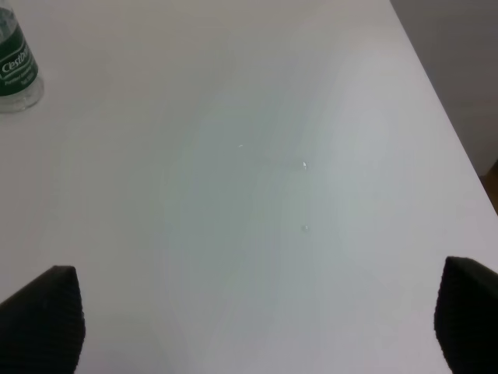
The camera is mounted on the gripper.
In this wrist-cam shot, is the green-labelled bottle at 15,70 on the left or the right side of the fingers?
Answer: left
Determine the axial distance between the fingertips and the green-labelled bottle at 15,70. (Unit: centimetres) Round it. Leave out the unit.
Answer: 28
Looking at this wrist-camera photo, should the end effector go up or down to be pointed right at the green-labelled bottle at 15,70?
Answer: up
